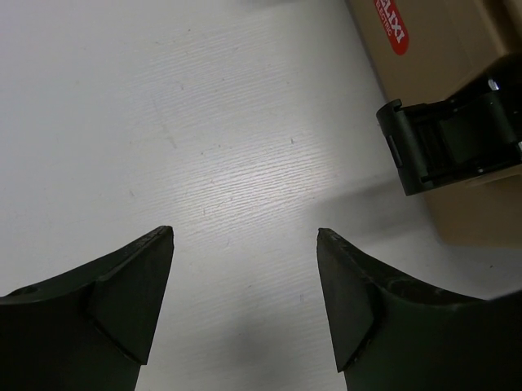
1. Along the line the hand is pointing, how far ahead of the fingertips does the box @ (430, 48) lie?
around 141 mm
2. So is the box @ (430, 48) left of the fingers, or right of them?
right
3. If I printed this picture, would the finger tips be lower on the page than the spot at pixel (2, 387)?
no
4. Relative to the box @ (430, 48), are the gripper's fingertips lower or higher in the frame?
lower
